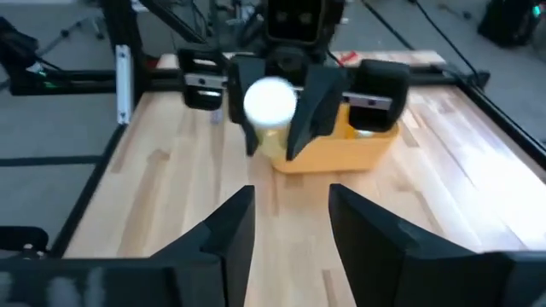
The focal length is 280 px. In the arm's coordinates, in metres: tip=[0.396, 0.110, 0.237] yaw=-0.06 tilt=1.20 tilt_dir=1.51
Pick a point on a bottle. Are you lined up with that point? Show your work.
Bottle: pixel (270, 101)
Going straight down, the gripper lands: below the image
Error right in the image ≈ -0.012 m
Error up in the image ≈ 0.046 m
Image right, in the arm's axes = (cos(yaw), sin(yaw)) = (cos(-0.06), sin(-0.06)) = (0.998, -0.060)
Image up, in the arm's axes = (-sin(yaw), cos(yaw)) = (0.060, 0.998)
Move = error right · image right + error up · image up = -0.012 · (0.998, -0.060) + 0.046 · (0.060, 0.998) = (-0.009, 0.047) m
New position = tip + move = (0.396, 0.110) + (-0.009, 0.047) = (0.387, 0.157) m
Length of the move = √((-0.009)² + 0.047²) = 0.048 m
Lined up (within 0.02 m)? 0.048 ≥ 0.02, so no
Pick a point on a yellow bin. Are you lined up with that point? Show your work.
Yellow bin: pixel (339, 152)
Going straight down, the gripper lands: below the image
Error right in the image ≈ 0.084 m
Error up in the image ≈ 0.226 m
Image right, in the arm's axes = (cos(yaw), sin(yaw)) = (cos(-0.06), sin(-0.06)) = (0.998, -0.060)
Image up, in the arm's axes = (-sin(yaw), cos(yaw)) = (0.060, 0.998)
Move = error right · image right + error up · image up = 0.084 · (0.998, -0.060) + 0.226 · (0.060, 0.998) = (0.097, 0.221) m
New position = tip + move = (0.396, 0.110) + (0.097, 0.221) = (0.493, 0.331) m
Length of the move = √(0.097² + 0.221²) = 0.241 m
Lined up (within 0.02 m)? 0.241 ≥ 0.02, so no
